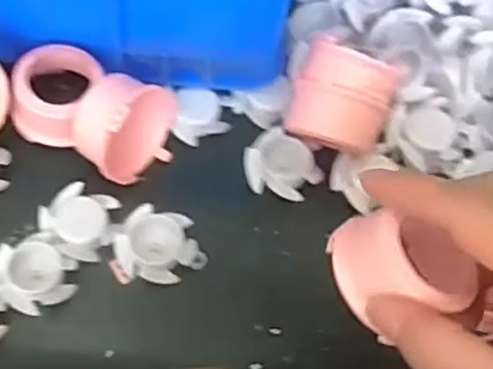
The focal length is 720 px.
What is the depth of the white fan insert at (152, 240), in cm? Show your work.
Edges: (111, 262), (206, 261)
Physical size ≈ 4.9 cm
Size in the image = √((206 − 111)² + (262 − 261)²) = 95 px
Depth = focal length × physical size / size in the image = 720 × 4.9 / 95 = 37.1 cm
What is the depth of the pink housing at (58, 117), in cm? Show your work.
Edges: (57, 43), (57, 148)
Physical size ≈ 5.8 cm
Size in the image = 148 − 43 = 105 px
Depth = focal length × physical size / size in the image = 720 × 5.8 / 105 = 39.8 cm
